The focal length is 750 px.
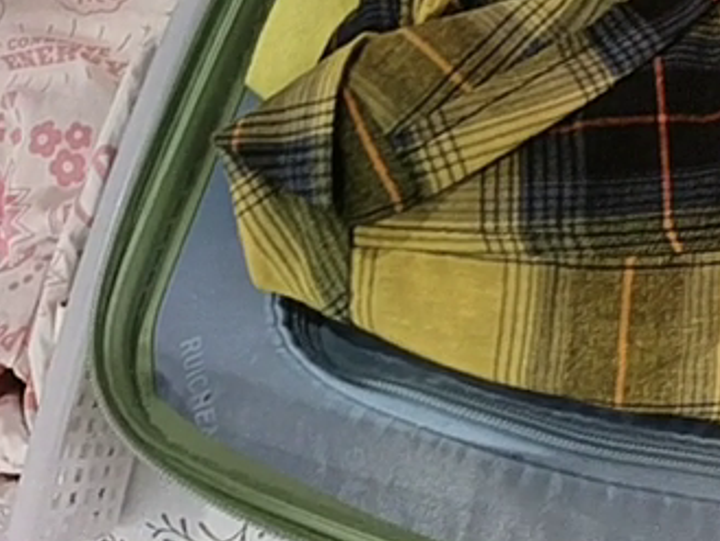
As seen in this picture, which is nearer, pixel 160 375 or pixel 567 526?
pixel 567 526

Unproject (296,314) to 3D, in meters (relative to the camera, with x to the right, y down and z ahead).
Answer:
(-0.019, 0.013, 0.226)

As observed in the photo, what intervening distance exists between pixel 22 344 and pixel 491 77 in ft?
0.666

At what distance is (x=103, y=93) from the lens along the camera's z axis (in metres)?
0.334

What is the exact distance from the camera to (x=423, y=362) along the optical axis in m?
0.210

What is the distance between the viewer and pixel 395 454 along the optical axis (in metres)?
0.200

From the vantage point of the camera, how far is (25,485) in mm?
236

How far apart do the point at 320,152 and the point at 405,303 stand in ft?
0.152

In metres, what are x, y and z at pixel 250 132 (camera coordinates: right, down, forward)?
(-0.029, -0.036, 0.196)

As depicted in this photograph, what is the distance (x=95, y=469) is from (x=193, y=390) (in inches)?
3.09

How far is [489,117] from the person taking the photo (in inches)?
7.24

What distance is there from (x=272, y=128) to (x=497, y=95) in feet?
0.195

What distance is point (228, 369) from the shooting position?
0.221 meters

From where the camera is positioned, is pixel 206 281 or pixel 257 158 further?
pixel 206 281

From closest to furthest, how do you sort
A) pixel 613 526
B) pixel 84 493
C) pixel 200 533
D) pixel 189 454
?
pixel 613 526
pixel 189 454
pixel 84 493
pixel 200 533

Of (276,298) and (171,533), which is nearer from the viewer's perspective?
(276,298)

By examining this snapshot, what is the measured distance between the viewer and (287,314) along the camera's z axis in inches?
8.92

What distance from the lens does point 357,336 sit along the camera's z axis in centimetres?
21.8

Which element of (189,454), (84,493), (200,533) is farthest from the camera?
(200,533)

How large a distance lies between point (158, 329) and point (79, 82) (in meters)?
0.170

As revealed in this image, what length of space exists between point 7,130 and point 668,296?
32.2 cm

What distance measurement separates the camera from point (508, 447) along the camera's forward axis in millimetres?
194

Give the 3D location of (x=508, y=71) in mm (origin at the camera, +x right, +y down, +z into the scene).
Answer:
(39, -52, 187)
